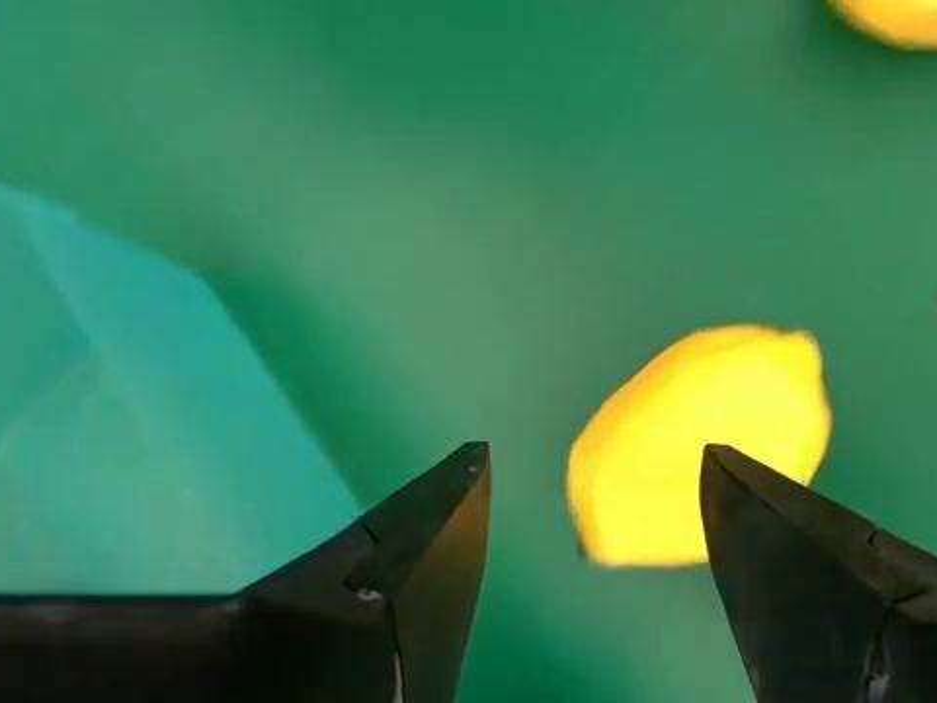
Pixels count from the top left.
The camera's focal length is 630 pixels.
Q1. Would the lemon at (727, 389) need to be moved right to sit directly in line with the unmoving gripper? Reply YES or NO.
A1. NO.

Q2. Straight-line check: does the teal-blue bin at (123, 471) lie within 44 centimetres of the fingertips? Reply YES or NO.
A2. YES.

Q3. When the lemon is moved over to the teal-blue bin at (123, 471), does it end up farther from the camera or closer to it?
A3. Farther.

